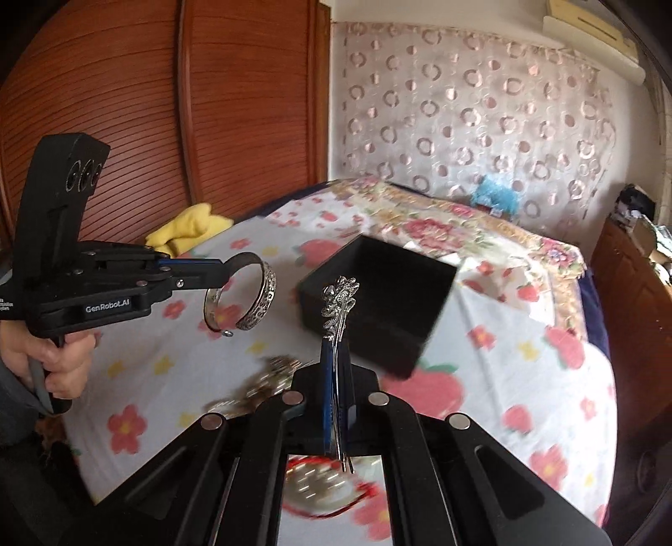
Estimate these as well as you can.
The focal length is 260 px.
Depth-wise, which is further back, the wooden wardrobe seen at x=168, y=126 or the spot at x=305, y=97? Answer: The spot at x=305, y=97
How far does the camera sit from the spot at x=478, y=186? Answer: Approx. 169.4 centimetres
Who is nearer to the camera, the spot at x=171, y=431 or the spot at x=326, y=367? Answer: The spot at x=326, y=367
